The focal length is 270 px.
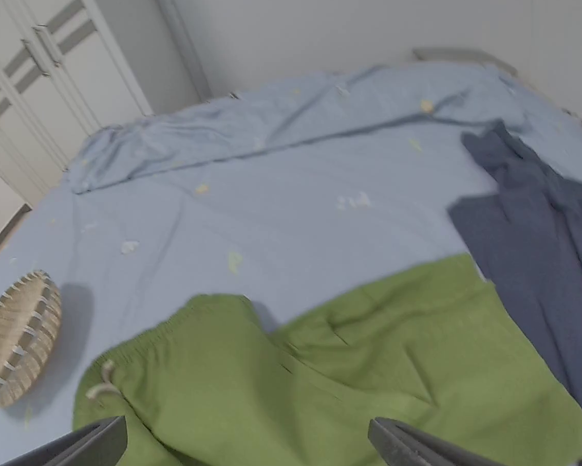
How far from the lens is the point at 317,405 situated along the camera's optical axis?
0.185 metres

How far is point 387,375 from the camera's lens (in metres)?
0.220

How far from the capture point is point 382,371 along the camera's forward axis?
224 mm

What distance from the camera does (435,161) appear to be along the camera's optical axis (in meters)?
0.467

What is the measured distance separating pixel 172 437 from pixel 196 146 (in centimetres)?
64.4

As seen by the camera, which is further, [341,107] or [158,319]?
[341,107]

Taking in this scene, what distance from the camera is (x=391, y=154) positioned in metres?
0.501

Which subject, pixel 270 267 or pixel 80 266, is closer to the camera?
pixel 270 267

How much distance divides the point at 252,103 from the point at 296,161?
28.8 centimetres

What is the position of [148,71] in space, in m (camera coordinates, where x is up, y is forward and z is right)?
(0.784, 1.069, -0.614)

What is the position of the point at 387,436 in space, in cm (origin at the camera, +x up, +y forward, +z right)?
(-6.4, 7.0, 3.5)

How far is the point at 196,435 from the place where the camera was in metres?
0.161

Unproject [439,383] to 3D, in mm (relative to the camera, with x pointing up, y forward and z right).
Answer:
(-128, 206, 142)

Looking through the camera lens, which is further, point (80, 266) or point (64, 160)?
point (64, 160)

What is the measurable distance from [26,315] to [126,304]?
287 mm

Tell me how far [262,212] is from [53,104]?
4.757ft

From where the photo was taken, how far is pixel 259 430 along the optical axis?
153mm

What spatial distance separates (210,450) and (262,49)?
1.651m

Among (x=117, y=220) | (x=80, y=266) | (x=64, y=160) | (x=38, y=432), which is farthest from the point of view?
(x=64, y=160)

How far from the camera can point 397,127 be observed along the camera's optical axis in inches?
22.65

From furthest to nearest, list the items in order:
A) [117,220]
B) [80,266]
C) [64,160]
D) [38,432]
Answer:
[64,160] → [117,220] → [80,266] → [38,432]

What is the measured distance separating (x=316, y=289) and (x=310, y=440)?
180 mm

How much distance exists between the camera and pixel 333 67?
1.370 metres
